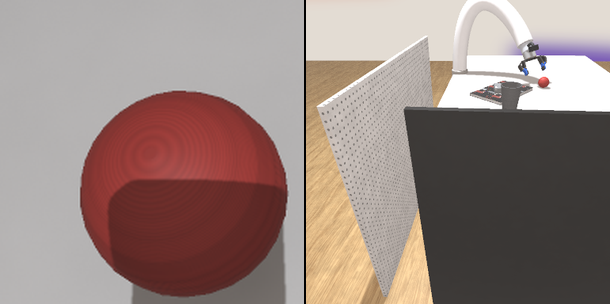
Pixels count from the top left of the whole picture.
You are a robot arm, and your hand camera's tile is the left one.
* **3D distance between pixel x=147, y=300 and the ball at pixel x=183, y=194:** 55 mm
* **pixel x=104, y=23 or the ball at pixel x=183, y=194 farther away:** Pixel x=104, y=23
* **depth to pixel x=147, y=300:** 161 mm
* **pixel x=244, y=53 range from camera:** 183 mm
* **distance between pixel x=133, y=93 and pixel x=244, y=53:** 37 mm
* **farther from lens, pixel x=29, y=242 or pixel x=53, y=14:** Pixel x=53, y=14
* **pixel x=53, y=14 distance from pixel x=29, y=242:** 82 mm
